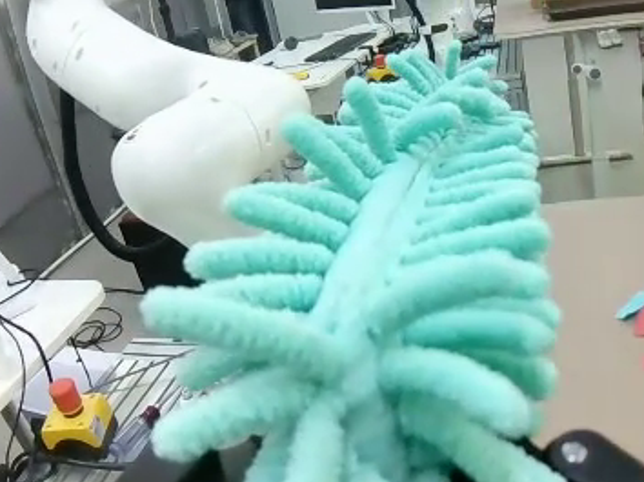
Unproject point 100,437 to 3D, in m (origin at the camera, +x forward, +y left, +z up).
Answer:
(0.797, 0.289, -0.257)

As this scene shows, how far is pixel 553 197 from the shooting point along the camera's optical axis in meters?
2.753

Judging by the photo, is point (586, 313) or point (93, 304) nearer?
point (586, 313)

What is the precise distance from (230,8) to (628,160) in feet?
13.129

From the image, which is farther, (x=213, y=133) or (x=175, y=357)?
(x=175, y=357)

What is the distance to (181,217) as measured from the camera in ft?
2.060

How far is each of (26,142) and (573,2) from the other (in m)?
3.003

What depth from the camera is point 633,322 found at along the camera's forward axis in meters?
0.573

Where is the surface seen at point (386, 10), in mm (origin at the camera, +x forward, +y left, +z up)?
(3058, -307, 1129)

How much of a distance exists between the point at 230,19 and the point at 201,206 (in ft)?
18.137

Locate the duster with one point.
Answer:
(399,277)

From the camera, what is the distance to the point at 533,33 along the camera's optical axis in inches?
72.44

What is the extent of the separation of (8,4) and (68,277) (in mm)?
1606

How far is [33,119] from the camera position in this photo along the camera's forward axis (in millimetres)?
3559

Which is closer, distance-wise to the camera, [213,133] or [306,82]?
[213,133]

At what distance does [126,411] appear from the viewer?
87.6 centimetres

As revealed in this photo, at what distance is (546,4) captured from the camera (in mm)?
2057

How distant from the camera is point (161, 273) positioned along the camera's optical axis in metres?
2.311
